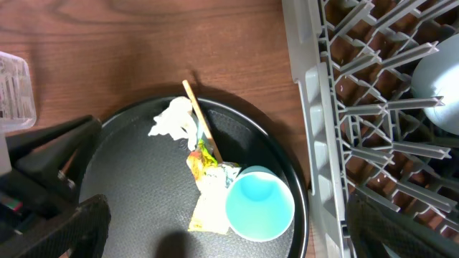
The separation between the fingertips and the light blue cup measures 0.235 m.
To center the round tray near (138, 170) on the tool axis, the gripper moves 0.137 m left and 0.134 m down.
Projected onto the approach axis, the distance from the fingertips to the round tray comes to 0.220 m.
